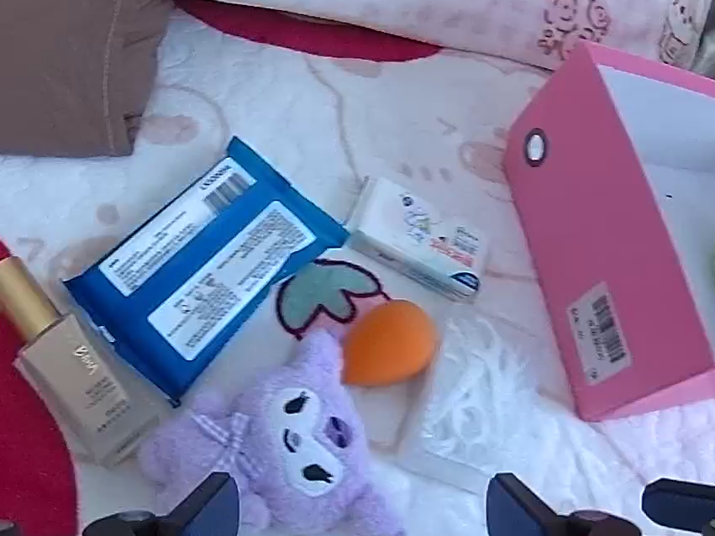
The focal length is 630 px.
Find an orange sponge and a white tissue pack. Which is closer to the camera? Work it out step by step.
Orange sponge: at (393, 343), depth: about 31.0 cm
White tissue pack: at (423, 242), depth: about 34.9 cm
Comparison: 31.0 < 34.9
Closer to the camera: orange sponge
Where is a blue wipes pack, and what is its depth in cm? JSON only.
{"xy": [208, 267], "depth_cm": 30.6}
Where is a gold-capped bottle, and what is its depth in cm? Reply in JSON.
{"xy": [70, 359], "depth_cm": 25.9}
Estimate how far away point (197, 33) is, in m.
0.370
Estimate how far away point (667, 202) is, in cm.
46.4
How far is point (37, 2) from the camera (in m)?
0.261
